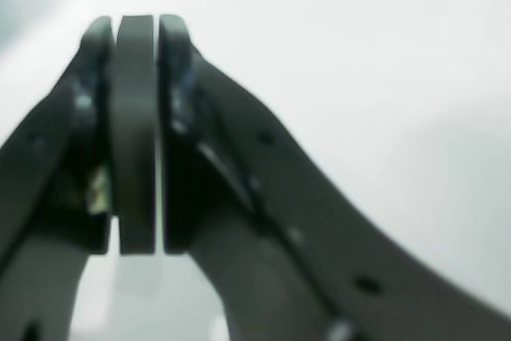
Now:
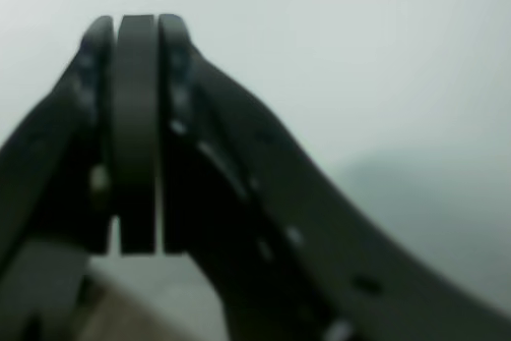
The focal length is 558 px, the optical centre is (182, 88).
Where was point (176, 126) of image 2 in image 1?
on the gripper
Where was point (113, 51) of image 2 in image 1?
on the gripper
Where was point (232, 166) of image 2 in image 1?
on the gripper
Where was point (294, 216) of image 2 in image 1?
on the gripper
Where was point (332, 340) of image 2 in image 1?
on the gripper
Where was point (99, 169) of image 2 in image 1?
on the gripper
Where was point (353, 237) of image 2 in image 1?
on the gripper
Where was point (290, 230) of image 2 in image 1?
on the gripper
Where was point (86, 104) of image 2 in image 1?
on the gripper
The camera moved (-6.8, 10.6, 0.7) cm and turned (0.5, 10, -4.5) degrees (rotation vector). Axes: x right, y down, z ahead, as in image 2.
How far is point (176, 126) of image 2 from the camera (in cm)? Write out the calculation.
In image 1: it moves with the camera, so can't triangulate
Depth ≈ 8.6 cm
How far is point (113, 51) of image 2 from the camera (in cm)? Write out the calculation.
In image 1: it moves with the camera, so can't triangulate
Depth ≈ 9.7 cm
